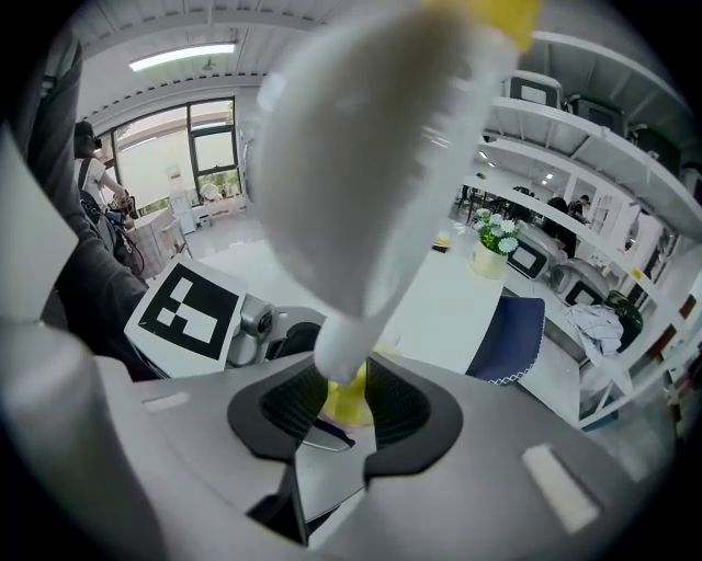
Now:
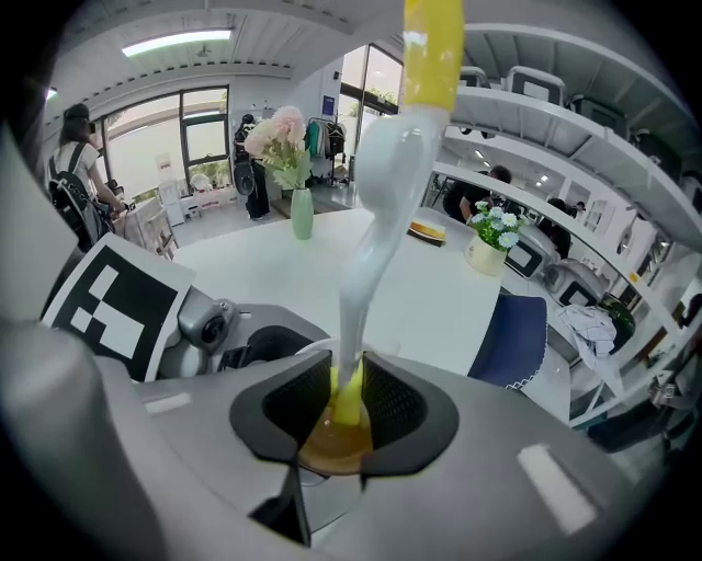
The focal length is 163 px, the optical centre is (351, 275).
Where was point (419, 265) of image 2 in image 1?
[425, 271]
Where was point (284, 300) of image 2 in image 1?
[305, 305]
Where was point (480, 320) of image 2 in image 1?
[482, 320]
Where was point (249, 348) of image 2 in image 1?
[287, 340]
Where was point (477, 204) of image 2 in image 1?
[479, 211]
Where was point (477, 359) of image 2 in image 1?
[476, 358]
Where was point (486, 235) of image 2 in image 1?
[487, 240]
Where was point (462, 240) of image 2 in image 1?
[466, 246]
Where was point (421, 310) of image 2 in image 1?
[427, 312]
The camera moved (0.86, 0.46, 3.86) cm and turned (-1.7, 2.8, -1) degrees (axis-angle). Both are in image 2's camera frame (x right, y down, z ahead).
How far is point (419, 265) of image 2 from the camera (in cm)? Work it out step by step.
In image 1: (425, 271)
Lens distortion: small
With the camera's turn undone = (425, 271) rotated by (1.7, -2.8, 1) degrees = (416, 267)
Disparity in x = 416 - 419 = -3 px, too small to triangulate
Estimated depth ≈ 38.1 cm
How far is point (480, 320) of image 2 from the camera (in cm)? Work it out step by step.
In image 1: (482, 320)
Lens distortion: too large to triangulate
Estimated depth ≈ 26.0 cm
